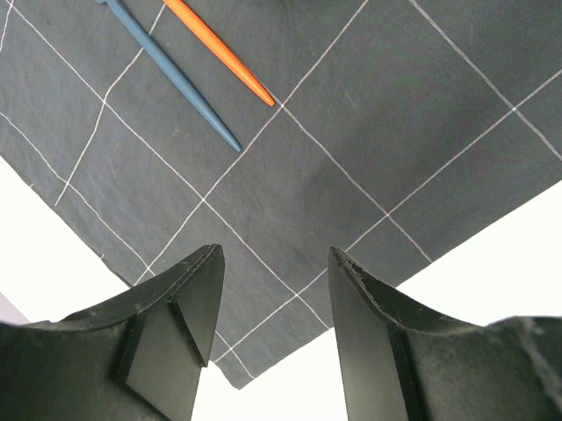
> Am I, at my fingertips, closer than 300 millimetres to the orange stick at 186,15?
yes
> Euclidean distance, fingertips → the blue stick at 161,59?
159 millimetres
